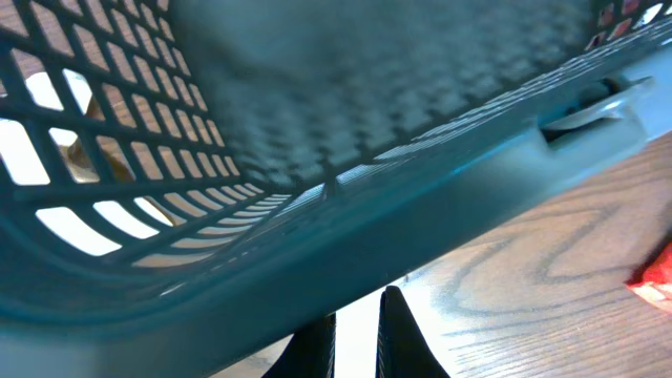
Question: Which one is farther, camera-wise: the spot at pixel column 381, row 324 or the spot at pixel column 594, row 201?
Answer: spot at pixel column 594, row 201

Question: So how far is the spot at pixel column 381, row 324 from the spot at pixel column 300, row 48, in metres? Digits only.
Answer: 0.299

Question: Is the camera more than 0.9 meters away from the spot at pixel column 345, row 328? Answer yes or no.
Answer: no

